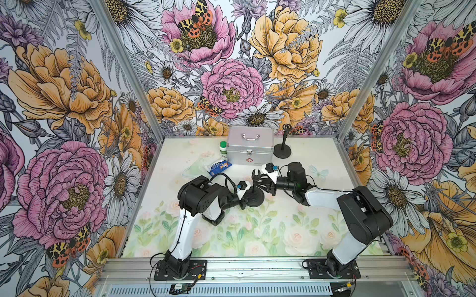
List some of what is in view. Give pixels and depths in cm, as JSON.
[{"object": "black round stand base", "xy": [277, 150], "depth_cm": 115.7}, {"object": "green capped white bottle", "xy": [222, 146], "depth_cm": 105.6}, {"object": "clear plastic bag", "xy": [199, 168], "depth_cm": 107.6}, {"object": "blue snack packet", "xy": [217, 168], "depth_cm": 105.1}]
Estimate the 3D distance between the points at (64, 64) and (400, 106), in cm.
125.0
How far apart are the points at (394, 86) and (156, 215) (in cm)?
123.9
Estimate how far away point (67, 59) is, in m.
0.606
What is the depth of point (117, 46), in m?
0.819
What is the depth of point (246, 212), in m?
0.913
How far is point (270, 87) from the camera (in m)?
1.010
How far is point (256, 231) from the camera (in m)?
0.858
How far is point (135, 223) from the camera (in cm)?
88.4
